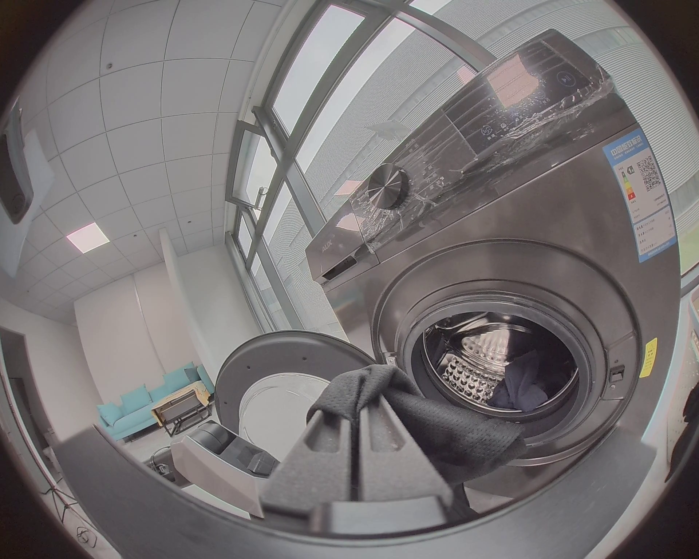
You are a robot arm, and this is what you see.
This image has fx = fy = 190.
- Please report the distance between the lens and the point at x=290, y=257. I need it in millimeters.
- Roughly 2254 millimeters.
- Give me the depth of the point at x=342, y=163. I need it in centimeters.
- Roughly 125.3 centimeters.
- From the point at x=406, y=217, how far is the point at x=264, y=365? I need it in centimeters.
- Roughly 37.6 centimeters.
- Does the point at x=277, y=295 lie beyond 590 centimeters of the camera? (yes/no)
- No.
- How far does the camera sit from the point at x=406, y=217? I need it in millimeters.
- Roughly 226 millimeters.
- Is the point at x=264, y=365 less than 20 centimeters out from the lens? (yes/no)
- No.
